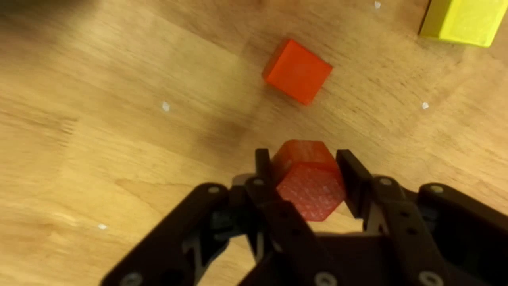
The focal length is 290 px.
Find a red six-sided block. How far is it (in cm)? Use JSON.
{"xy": [312, 192], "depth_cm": 14.5}
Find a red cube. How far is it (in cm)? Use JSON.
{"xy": [299, 74], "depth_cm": 17.1}
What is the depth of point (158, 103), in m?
0.18
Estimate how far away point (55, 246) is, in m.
0.22
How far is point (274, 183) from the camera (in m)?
0.15
